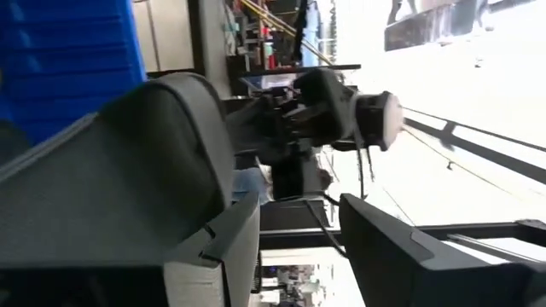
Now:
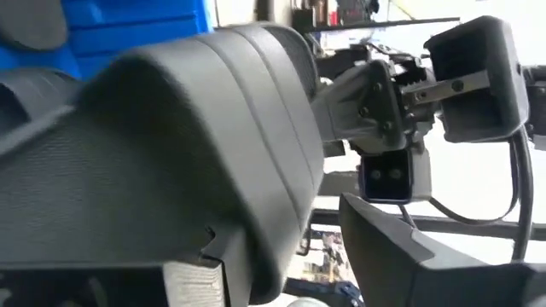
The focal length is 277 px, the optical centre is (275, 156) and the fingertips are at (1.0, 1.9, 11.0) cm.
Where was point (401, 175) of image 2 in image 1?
[296, 177]
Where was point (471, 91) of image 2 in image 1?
[321, 114]
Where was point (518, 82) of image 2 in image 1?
[342, 107]
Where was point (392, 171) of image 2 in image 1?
[291, 176]
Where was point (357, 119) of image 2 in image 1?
[256, 137]
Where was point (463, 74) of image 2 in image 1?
[315, 103]
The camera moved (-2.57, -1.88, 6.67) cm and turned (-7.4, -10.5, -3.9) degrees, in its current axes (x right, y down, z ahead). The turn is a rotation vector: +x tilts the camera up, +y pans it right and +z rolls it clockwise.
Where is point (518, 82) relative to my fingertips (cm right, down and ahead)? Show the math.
Match in image 1: (342, 107)
Lens distortion: small
Without the rotation = (342, 107) rotated by (7.4, 10.5, 3.9) degrees = (407, 71)
Shift in x = 407 - 518 = -111 px
Pixels from centre = 407 - 275 = 132 px
Depth = (focal length · move right - pixels from centre · move ahead) / shift = (277 · (-2.57) - 132 · 6.67) / (-111) = (-711.89 - 880.44) / (-111) = -1592.33 / (-111) = 14.3 cm
Right of the camera ≈ 12.7 cm
Down from the camera ≈ -3.9 cm
Offset = (right, down, depth) - fingertips = (12.7, -3.9, 14.3) - (1.0, 1.9, 11.0) = (11.7, -5.8, 3.3) cm
Between the fingers? no
